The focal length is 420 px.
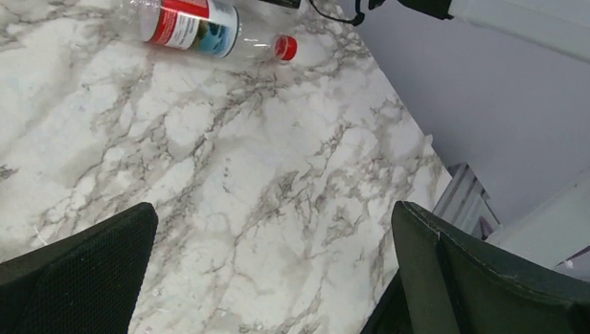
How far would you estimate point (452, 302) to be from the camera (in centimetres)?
9.8

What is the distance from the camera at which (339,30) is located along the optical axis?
2.255 ft

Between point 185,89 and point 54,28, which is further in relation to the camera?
point 185,89

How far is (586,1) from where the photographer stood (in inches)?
12.29

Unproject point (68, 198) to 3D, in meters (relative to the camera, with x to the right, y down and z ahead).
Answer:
(-0.203, 0.028, 0.369)

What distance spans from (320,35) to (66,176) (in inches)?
16.95

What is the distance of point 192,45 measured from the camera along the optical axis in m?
0.462

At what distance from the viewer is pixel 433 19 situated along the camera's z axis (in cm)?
68.0

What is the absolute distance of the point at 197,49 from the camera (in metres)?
0.474

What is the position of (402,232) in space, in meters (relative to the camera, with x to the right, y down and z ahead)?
(0.036, 0.022, 0.138)

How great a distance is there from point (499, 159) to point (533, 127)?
0.085 m

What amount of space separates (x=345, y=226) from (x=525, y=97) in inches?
14.76

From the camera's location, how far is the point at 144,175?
1.369 feet

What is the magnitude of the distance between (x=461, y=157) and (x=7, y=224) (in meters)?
0.718

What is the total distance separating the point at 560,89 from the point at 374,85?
28.3 centimetres

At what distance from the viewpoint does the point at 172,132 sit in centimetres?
45.0

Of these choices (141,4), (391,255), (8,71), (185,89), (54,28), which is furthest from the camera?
(391,255)

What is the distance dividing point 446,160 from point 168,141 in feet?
1.854

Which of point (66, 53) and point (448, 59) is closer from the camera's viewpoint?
point (66, 53)

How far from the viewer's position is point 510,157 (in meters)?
0.736

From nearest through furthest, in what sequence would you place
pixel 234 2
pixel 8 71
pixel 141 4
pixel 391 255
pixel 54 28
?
1. pixel 8 71
2. pixel 54 28
3. pixel 141 4
4. pixel 234 2
5. pixel 391 255

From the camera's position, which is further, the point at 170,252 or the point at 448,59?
the point at 448,59

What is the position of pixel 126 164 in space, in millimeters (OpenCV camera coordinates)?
(-167, -3, 410)
